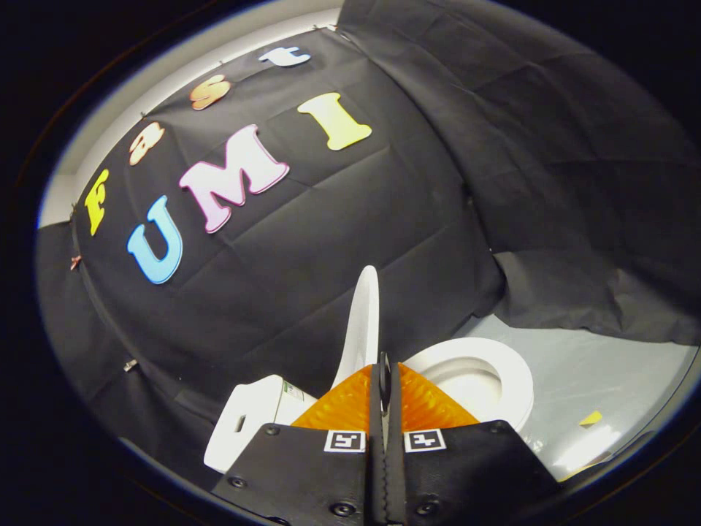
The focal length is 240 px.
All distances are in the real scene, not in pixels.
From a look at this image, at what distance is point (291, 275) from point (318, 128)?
0.581 m

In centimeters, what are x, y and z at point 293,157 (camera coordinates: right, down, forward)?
(-20.3, -40.0, 71.4)

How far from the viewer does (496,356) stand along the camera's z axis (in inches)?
13.80

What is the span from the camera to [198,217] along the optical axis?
71.6 cm

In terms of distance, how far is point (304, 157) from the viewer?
716 millimetres

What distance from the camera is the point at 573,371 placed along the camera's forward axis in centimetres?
41.6

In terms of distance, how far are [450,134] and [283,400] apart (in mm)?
1053

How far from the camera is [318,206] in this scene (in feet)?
2.418

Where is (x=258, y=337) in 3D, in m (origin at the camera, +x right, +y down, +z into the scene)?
(-0.350, 0.307, 0.800)

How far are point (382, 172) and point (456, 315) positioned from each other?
69.9 cm

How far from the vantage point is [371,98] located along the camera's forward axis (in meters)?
0.702

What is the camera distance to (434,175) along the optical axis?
76.8 cm

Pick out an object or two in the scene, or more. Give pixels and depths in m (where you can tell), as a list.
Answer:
- tank (248, 424)
- lid (362, 329)
- open seat (496, 368): 0.328 m

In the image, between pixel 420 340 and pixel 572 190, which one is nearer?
pixel 572 190

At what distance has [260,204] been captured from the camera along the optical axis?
723mm

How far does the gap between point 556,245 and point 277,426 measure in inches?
34.43

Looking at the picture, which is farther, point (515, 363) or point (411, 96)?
point (411, 96)

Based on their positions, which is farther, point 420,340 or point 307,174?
point 420,340
